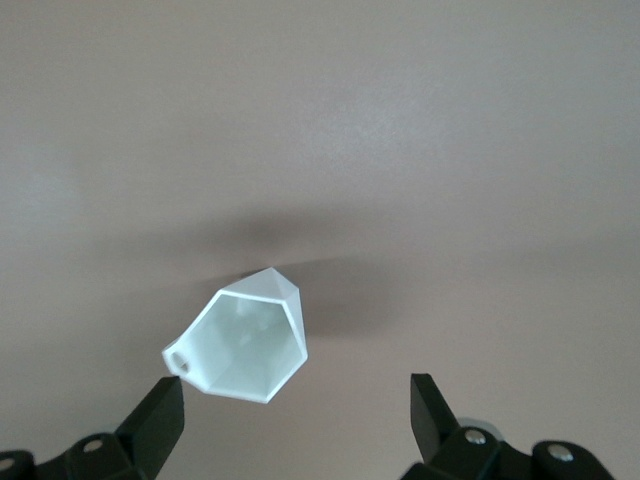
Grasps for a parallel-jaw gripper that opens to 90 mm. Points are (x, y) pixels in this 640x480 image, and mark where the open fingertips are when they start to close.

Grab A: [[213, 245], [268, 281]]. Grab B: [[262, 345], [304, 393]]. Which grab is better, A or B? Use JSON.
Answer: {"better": "B", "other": "finger_hits_object"}

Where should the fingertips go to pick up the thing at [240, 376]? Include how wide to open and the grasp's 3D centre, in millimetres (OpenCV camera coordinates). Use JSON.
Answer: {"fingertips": [[193, 274], [246, 311]], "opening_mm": 49, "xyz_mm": [-79, 40, 297]}

